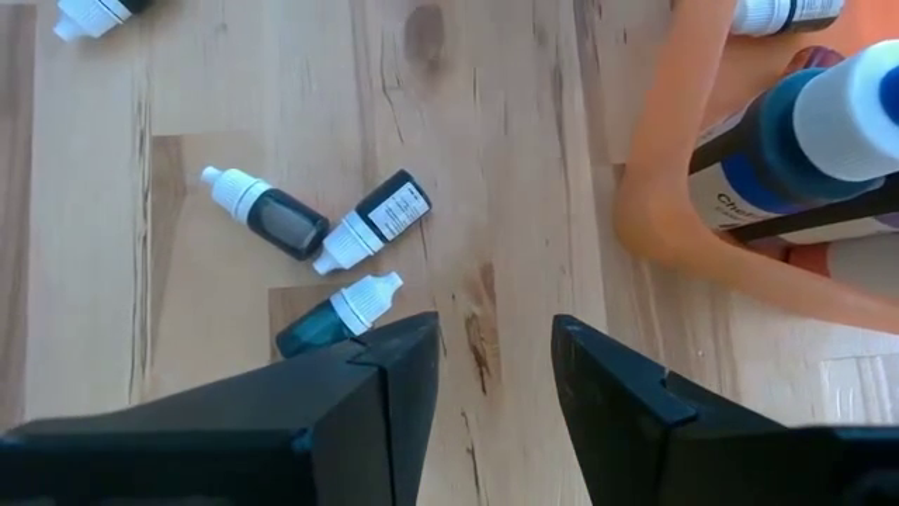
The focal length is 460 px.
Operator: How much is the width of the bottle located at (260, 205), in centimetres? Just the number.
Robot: 1.6
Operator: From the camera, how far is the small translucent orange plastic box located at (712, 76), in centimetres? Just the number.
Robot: 12.8
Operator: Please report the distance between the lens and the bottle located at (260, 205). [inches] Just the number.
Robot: 6.3
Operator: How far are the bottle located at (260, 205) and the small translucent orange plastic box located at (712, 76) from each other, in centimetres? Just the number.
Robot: 14.9
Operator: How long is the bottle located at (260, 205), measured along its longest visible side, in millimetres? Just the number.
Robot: 51
